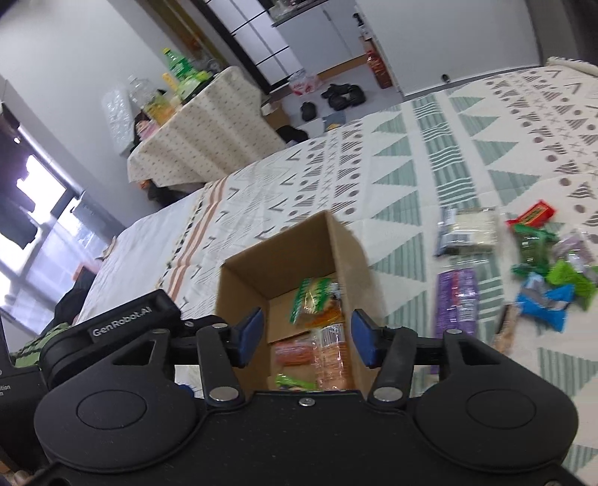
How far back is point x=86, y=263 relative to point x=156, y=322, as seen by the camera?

190.2 centimetres

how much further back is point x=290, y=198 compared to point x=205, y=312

9.1 centimetres

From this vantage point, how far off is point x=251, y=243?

49.4 centimetres

